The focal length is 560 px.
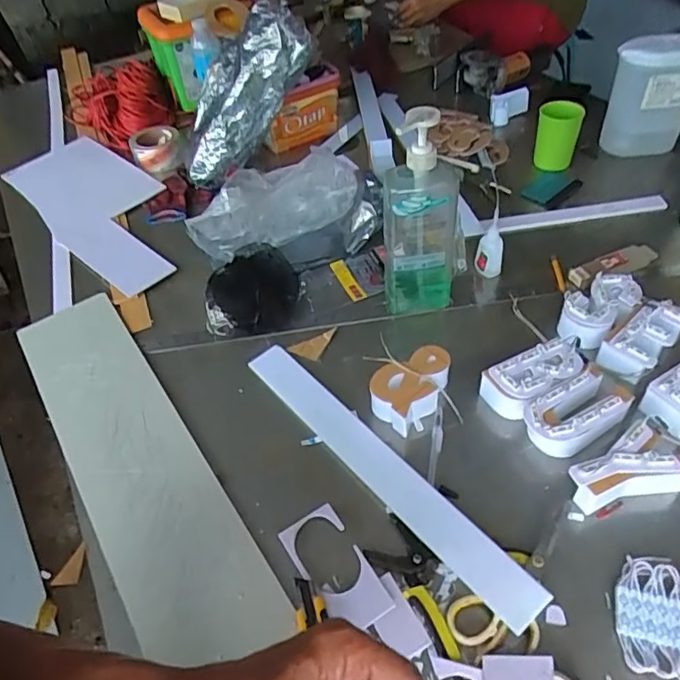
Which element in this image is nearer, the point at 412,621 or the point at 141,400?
the point at 412,621

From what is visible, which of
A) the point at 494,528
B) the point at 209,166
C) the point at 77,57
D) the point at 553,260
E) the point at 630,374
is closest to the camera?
the point at 494,528

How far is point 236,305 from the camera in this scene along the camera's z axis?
79.4cm

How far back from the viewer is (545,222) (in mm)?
936

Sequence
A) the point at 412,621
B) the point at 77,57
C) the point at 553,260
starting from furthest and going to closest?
the point at 77,57 → the point at 553,260 → the point at 412,621

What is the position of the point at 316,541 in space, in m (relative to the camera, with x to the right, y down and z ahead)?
(-0.025, 0.212, 0.594)

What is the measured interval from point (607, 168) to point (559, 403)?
675 mm

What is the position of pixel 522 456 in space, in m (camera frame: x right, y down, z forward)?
(0.211, 0.135, 0.655)

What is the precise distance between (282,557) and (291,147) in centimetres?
86.2

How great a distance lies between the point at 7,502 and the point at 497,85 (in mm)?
1607

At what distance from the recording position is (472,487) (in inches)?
24.96

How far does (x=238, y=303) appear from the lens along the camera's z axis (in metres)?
0.79

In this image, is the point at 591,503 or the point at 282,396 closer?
the point at 591,503

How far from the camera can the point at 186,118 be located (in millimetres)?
1222

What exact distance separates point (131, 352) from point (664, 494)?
68.8cm

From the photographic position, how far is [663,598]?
0.52 metres

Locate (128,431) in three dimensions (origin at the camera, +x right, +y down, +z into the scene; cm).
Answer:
(-26.9, 11.7, 71.4)

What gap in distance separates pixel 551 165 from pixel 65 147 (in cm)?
96.2

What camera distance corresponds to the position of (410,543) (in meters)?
0.58

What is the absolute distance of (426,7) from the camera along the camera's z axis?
1.53 m

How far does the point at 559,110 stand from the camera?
97.1 cm

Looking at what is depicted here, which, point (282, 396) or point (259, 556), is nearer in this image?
point (259, 556)

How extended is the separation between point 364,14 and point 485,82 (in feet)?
1.49
